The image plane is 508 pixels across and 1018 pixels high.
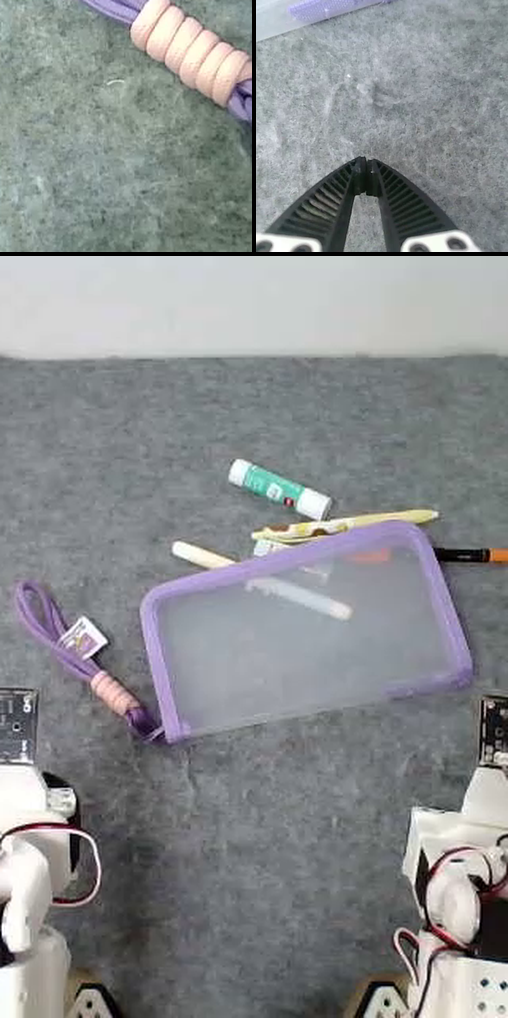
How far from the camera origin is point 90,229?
0.15 m

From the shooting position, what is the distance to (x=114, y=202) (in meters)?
0.16

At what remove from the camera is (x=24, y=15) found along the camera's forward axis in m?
0.17

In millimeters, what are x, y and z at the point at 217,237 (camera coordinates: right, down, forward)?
(24, 29, 153)

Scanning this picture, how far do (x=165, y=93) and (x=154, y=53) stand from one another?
0.01 m

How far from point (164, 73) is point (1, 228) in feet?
0.20

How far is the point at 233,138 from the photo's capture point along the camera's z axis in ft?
0.53

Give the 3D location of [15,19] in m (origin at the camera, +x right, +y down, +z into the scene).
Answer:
(-0.031, -0.030, 0.168)

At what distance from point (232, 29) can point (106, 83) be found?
0.04m

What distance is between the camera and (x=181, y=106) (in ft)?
0.54

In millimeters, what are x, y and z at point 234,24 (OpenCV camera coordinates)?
(30, -28, 168)

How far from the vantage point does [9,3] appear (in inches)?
6.67

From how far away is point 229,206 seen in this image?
155mm

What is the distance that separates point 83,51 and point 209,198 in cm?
5.4

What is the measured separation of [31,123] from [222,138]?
0.05m

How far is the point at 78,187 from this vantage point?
158mm

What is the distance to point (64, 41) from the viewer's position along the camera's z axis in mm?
167

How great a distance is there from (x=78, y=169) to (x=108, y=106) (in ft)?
0.06
